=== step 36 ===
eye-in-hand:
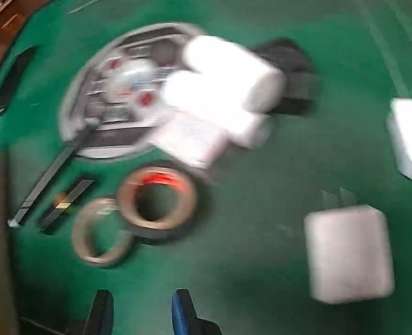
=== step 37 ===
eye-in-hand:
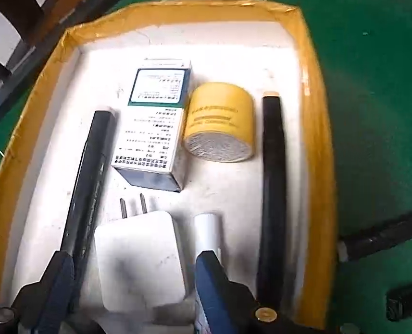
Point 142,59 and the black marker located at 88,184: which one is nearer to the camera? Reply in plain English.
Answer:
Measured from the camera, the closer of point 142,59 and the black marker located at 88,184 is the black marker located at 88,184.
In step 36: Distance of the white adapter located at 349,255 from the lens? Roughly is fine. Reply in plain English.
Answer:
Seen from the camera, the white adapter located at 349,255 lies at a depth of 14 cm.
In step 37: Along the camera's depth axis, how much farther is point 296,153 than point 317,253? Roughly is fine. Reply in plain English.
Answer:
Point 296,153 is farther from the camera than point 317,253 by 5 cm.
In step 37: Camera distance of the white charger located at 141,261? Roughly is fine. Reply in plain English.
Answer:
From where the picture was taken, the white charger located at 141,261 is about 14 cm away.
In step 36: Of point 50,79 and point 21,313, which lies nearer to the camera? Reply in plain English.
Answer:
Of point 50,79 and point 21,313, the camera is closer to point 21,313.
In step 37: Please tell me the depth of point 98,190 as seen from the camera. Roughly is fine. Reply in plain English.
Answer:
The range from the camera to point 98,190 is 18 cm.
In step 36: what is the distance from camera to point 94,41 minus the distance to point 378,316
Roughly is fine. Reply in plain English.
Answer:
Point 94,41 sits deeper in the scene than point 378,316, by 23 cm.
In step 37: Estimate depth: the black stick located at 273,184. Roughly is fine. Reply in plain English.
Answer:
The picture puts the black stick located at 273,184 at a depth of 16 cm.
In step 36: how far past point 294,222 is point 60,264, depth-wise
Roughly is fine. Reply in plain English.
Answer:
The extra depth of point 60,264 over point 294,222 is 4 cm.
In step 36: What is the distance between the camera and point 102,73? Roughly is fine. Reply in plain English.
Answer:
Seen from the camera, point 102,73 lies at a depth of 32 cm.
